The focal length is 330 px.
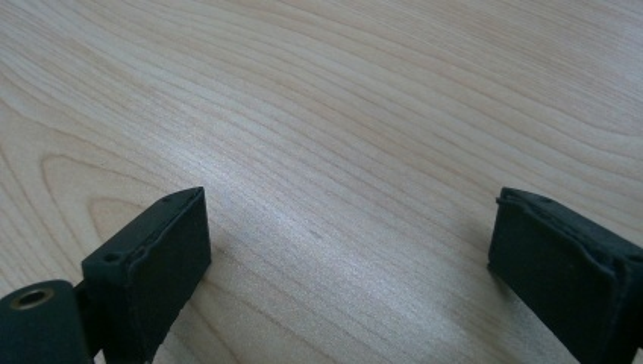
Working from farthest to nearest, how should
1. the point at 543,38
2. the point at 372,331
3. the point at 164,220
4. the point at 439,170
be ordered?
the point at 543,38
the point at 439,170
the point at 372,331
the point at 164,220

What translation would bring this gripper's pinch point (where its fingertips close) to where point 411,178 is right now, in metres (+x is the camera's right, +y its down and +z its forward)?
(0.022, -0.008, 0.000)

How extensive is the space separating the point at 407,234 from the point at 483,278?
25mm

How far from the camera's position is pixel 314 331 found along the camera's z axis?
9.2cm

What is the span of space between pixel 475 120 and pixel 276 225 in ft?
0.27

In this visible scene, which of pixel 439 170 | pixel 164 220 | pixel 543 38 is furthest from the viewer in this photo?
pixel 543 38

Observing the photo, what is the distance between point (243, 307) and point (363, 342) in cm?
3.5

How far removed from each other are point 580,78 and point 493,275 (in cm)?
9.5

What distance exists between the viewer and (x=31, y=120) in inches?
4.95

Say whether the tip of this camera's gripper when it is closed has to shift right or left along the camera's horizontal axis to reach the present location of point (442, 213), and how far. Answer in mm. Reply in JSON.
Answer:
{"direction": "right", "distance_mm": 30}

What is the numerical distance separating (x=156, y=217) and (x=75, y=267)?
0.06m

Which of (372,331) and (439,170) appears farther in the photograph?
(439,170)

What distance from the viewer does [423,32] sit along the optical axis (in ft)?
0.48

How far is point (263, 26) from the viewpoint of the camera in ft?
0.49

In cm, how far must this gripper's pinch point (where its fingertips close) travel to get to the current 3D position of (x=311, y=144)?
2.4

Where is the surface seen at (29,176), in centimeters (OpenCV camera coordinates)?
(-10.3, -0.2, 11.5)

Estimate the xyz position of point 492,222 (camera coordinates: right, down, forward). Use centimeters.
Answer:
(5.5, 1.3, 10.5)

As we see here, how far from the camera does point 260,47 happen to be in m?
0.14

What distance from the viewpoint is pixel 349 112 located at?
0.12 metres

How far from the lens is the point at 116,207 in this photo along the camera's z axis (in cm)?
11.0

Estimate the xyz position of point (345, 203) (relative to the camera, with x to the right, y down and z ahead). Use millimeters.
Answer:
(8, 7, 109)

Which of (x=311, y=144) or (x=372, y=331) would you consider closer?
(x=372, y=331)

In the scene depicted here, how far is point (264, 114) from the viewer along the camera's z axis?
0.12m

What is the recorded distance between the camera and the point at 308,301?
0.10m

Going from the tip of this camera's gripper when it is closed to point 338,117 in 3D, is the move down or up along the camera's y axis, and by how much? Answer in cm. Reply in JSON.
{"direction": "up", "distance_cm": 3.1}

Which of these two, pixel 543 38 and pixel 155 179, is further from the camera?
pixel 543 38

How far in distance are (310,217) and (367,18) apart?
0.10 metres
